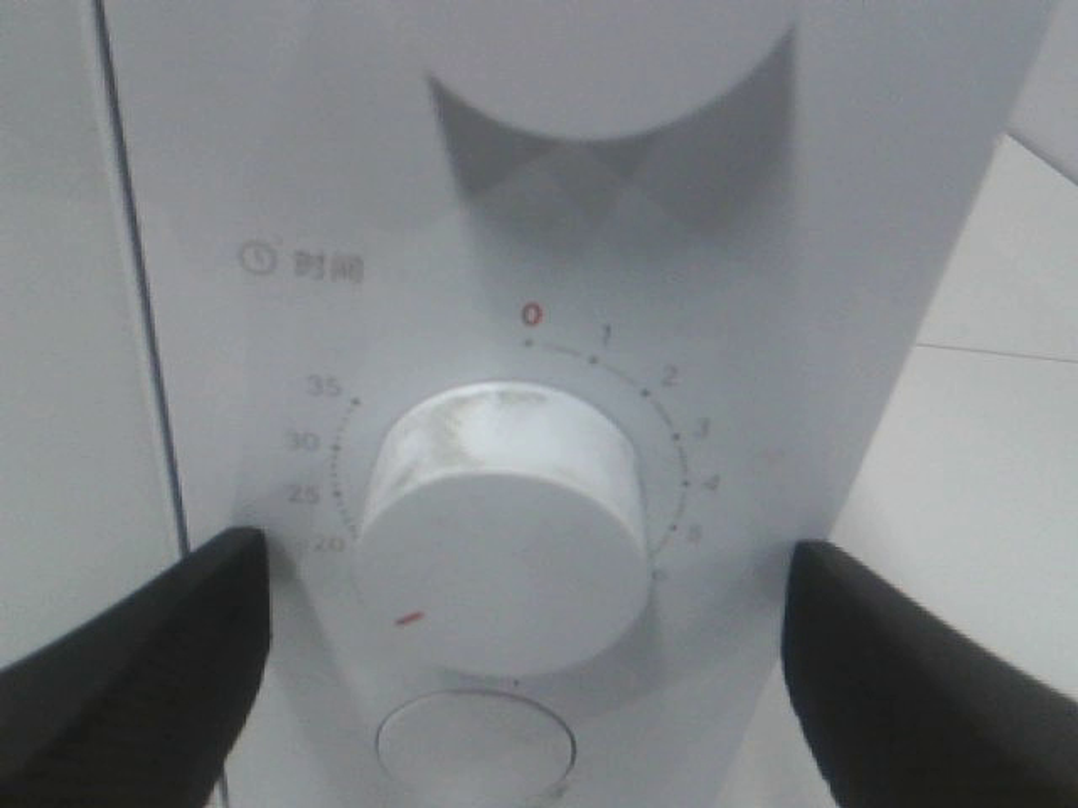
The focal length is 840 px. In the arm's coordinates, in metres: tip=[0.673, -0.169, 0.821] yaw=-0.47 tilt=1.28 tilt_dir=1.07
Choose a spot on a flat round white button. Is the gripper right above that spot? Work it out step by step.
Flat round white button: pixel (474, 741)
Where the gripper would land: (541, 592)
Error right in the picture ≈ -0.006 m
Error up in the picture ≈ 0.000 m
Picture right, in the arm's axes = (cos(yaw), sin(yaw)) = (cos(-0.47), sin(-0.47)) = (0.892, -0.453)
Picture up, in the arm's axes = (-sin(yaw), cos(yaw)) = (0.453, 0.892)
Move = error right · picture right + error up · picture up = -0.006 · (0.892, -0.453) + 0.000 · (0.453, 0.892) = (-0.005, 0.003) m
New position = tip + move = (0.673, -0.169) + (-0.005, 0.003) = (0.668, -0.166) m
Distance to move = √((-0.005)² + 0.003²) = 0.006 m
Lined up (within 0.02 m)? 0.006 < 0.02, so yes
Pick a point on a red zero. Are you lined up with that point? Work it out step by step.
Red zero: pixel (531, 313)
Where the gripper would land: (541, 592)
Error right in the picture ≈ -0.008 m
Error up in the picture ≈ 0.006 m
Picture right, in the arm's axes = (cos(yaw), sin(yaw)) = (cos(-0.47), sin(-0.47)) = (0.892, -0.453)
Picture up, in the arm's axes = (-sin(yaw), cos(yaw)) = (0.453, 0.892)
Move = error right · picture right + error up · picture up = -0.008 · (0.892, -0.453) + 0.006 · (0.453, 0.892) = (-0.004, 0.009) m
New position = tip + move = (0.673, -0.169) + (-0.004, 0.009) = (0.669, -0.160) m
Distance to move = √((-0.004)² + 0.009²) = 0.010 m
Lined up (within 0.02 m)? 0.010 < 0.02, so yes
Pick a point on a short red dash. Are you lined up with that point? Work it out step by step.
Short red dash: pixel (405, 618)
Where the gripper would land: (541, 592)
Error right in the picture ≈ -0.019 m
Error up in the picture ≈ -0.012 m
Picture right, in the arm's axes = (cos(yaw), sin(yaw)) = (cos(-0.47), sin(-0.47)) = (0.892, -0.453)
Picture up, in the arm's axes = (-sin(yaw), cos(yaw)) = (0.453, 0.892)
Move = error right · picture right + error up · picture up = -0.019 · (0.892, -0.453) + (-0.012) · (0.453, 0.892) = (-0.022, -0.002) m
New position = tip + move = (0.673, -0.169) + (-0.022, -0.002) = (0.651, -0.171) m
Distance to move = √((-0.022)² + (-0.002)²) = 0.022 m
Lined up (within 0.02 m)? 0.022 ≥ 0.02, so no
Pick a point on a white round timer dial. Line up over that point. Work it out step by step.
White round timer dial: pixel (502, 541)
Where the gripper would land: (541, 592)
Error right in the picture ≈ -0.008 m
Error up in the picture ≈ -0.011 m, ignoring height (the point only appears above the landing spot because of the viewpoint)
Picture right, in the arm's axes = (cos(yaw), sin(yaw)) = (cos(-0.47), sin(-0.47)) = (0.892, -0.453)
Picture up, in the arm's axes = (-sin(yaw), cos(yaw)) = (0.453, 0.892)
Move = error right · picture right + error up · picture up = -0.008 · (0.892, -0.453) + (-0.011) · (0.453, 0.892) = (-0.012, -0.006) m
New position = tip + move = (0.673, -0.169) + (-0.012, -0.006) = (0.661, -0.175) m
Distance to move = √((-0.012)² + (-0.006)²) = 0.013 m
Already lined up (within 0.02 m)? 0.013 < 0.02, so yes
